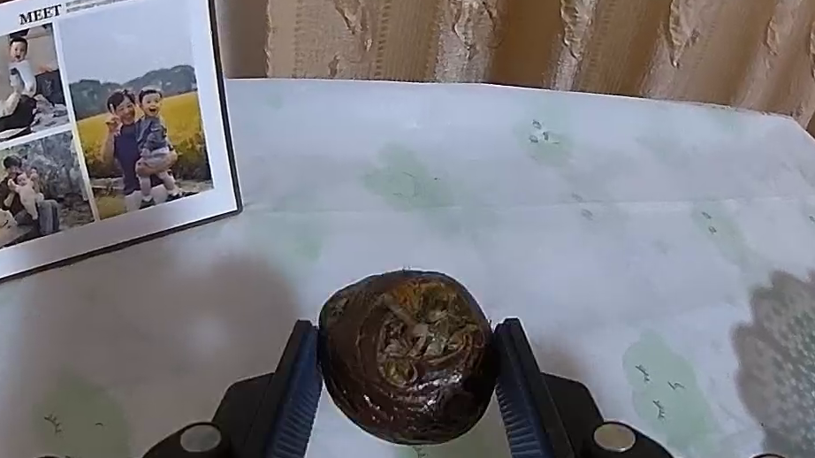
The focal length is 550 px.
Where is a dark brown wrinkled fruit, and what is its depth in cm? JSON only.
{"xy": [405, 339], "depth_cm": 10.8}
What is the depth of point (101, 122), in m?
0.241
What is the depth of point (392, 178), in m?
0.341
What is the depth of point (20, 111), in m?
0.215
